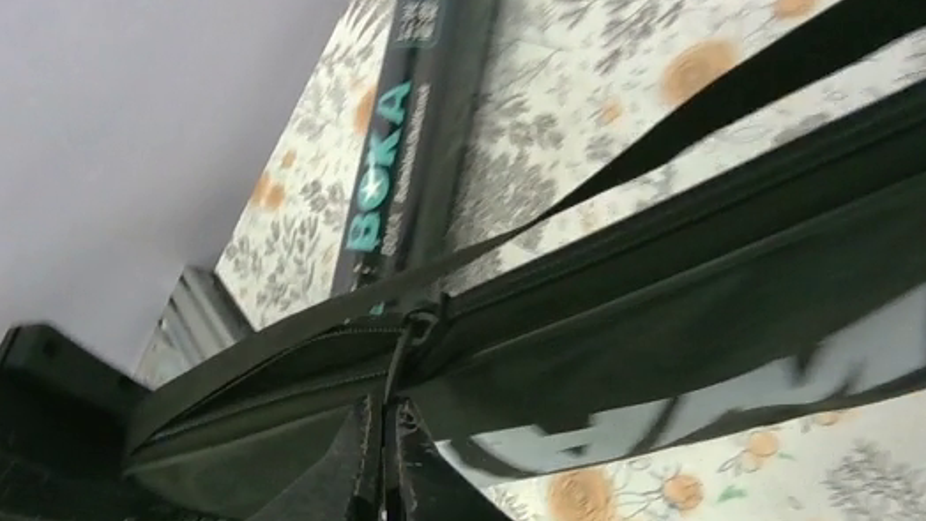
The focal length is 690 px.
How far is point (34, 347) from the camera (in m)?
0.262
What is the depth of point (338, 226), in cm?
58.4
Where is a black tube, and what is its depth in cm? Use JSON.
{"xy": [407, 179], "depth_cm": 44.8}
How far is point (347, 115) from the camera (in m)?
0.608
